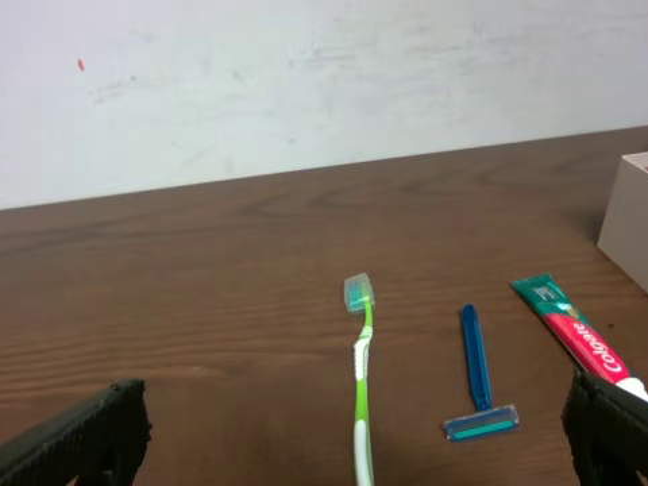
What depth does the camera see point column 164, row 173 at in centimetres? Leave out the unit. -> 60.6
camera-to-point column 377, row 58 minus camera-to-point column 85, row 435 in centimetres? Leave out the unit. -> 46.6
quick q: point column 598, row 389 farther from cam than point column 427, row 327? (yes/no) -> No.
Can you tell how far point column 496, row 33 is from the camera in centimetres? Leave out the unit. -> 54.3
I'd like the distance from the camera to point column 598, row 240. In centimetres, please. Leave out the unit. -> 39.3
